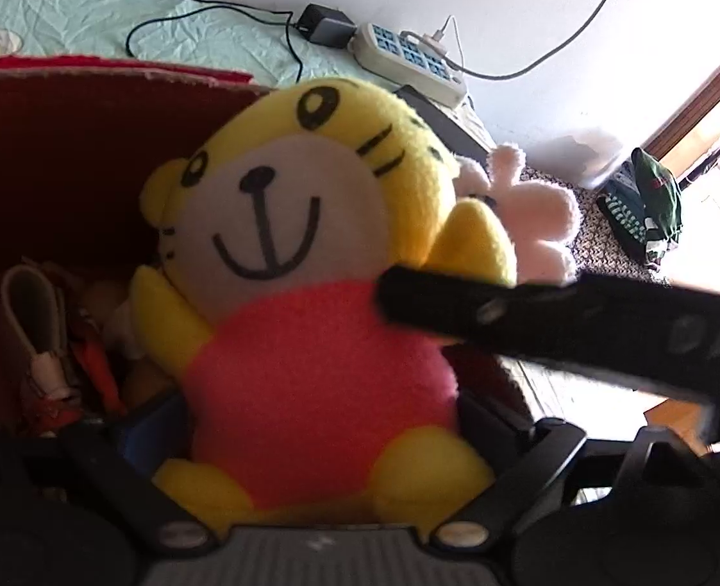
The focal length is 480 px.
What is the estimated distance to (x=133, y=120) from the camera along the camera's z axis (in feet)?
0.556

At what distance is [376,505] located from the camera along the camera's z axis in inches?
4.47

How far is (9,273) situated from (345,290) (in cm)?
14.3

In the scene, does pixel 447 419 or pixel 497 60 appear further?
pixel 497 60

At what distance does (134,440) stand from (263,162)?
9.1cm

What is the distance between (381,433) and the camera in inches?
4.81

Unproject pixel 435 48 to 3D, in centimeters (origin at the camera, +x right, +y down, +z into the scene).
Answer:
(11.1, -33.9, 60.0)

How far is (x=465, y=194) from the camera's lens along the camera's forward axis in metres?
0.286

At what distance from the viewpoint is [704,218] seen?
199.8cm

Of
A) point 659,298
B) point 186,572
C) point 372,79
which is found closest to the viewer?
point 186,572

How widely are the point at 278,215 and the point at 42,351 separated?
0.113 meters

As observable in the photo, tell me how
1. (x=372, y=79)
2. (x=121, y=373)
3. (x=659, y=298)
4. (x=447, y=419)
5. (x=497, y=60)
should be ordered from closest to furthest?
(x=659, y=298), (x=447, y=419), (x=121, y=373), (x=372, y=79), (x=497, y=60)

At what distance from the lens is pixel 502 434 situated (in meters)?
0.110

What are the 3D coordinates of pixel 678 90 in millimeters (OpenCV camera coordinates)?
(895, -546, 1018)

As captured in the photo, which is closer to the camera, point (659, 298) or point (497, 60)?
point (659, 298)

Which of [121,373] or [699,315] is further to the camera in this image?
[121,373]

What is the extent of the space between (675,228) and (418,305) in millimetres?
1236

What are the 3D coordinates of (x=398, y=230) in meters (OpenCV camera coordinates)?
(0.011, -0.018, 0.140)

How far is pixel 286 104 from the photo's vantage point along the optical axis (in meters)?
0.148

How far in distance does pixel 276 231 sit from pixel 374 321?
0.131ft

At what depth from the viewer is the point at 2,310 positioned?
6.07 inches

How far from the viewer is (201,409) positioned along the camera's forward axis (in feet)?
0.423

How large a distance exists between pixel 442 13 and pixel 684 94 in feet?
2.984
